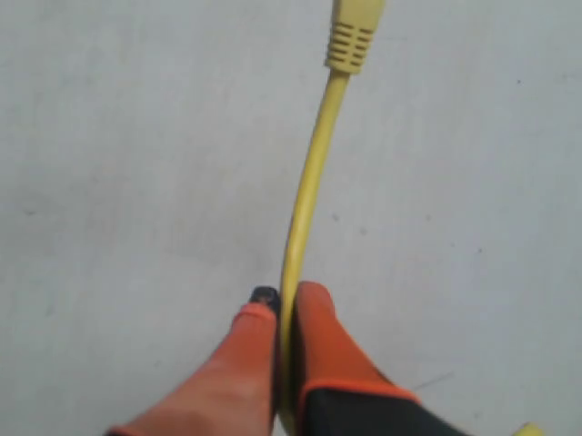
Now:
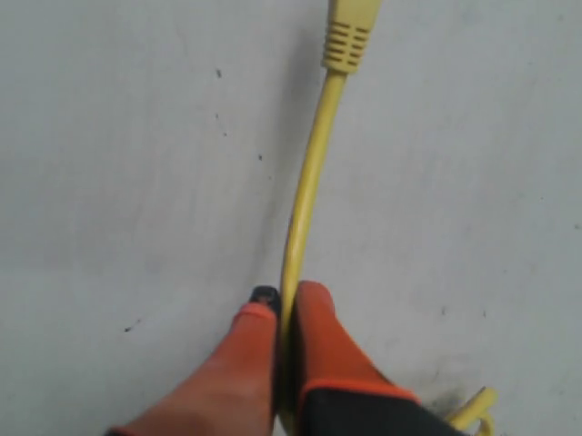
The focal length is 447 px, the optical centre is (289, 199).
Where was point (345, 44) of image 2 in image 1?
moved
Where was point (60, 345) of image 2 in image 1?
out of view
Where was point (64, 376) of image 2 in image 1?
out of view
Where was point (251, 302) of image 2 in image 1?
on the gripper
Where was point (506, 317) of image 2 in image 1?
out of view
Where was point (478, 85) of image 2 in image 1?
out of view
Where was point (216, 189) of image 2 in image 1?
out of view
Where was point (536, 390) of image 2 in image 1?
out of view
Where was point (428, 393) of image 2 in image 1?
out of view
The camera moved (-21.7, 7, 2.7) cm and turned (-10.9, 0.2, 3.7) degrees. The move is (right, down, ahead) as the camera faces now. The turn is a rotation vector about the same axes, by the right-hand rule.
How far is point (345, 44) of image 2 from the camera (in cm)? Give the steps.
Match in image 1: it moved, so can't triangulate
Depth by eye ≈ 10.1 cm
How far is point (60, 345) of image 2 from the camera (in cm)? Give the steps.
Match in image 1: out of view, so can't triangulate
Depth by eye ≈ 15.3 cm
